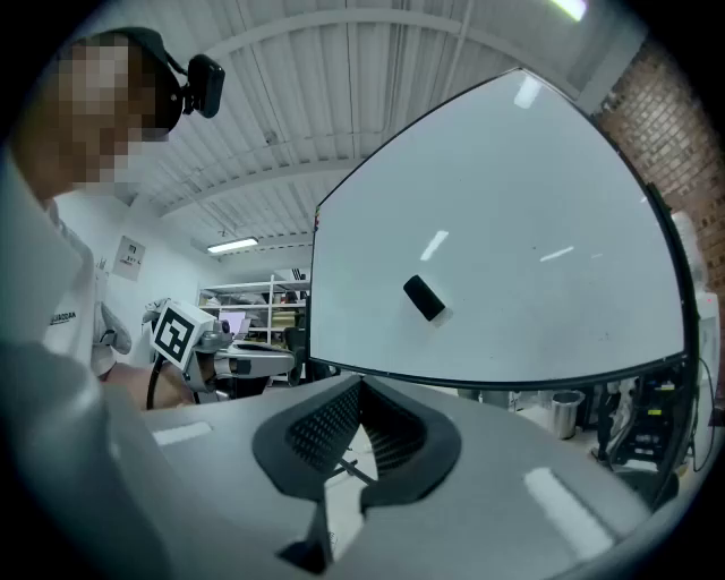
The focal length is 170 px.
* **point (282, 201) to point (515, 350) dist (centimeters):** 312.9
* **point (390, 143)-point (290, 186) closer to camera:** point (390, 143)
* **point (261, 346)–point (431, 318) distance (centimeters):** 34.2
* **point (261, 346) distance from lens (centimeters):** 23.9
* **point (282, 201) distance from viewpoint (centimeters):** 245.3
